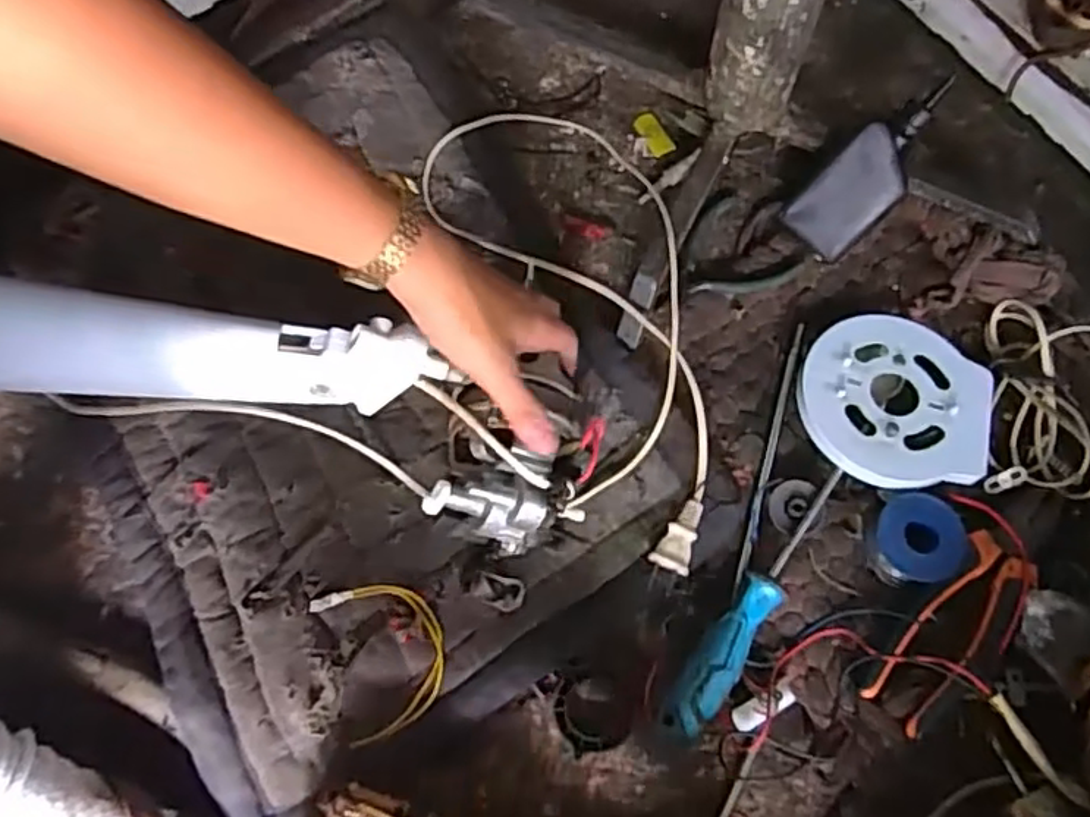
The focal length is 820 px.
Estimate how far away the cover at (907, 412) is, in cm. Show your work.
Opposite edges: (796, 401), (993, 401)
Actual size ≈ 13.2 cm
Size in the image = 993 - 796 = 197 px
Depth = focal length · actual size / size in the image = 820 · 13.2 / 197 = 54.9 cm
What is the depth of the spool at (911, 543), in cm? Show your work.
Opposite edges: (866, 540), (968, 540)
Actual size ≈ 6.4 cm
Size in the image = 968 - 866 = 102 px
Depth = focal length · actual size / size in the image = 820 · 6.4 / 102 = 51.5 cm
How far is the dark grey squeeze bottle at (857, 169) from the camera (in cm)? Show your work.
Opposite edges: (953, 78), (796, 237)
Actual size ≈ 15.2 cm
Size in the image = √((953 - 796)² + (237 - 78)²) = 223 px
Depth = focal length · actual size / size in the image = 820 · 15.2 / 223 = 55.9 cm
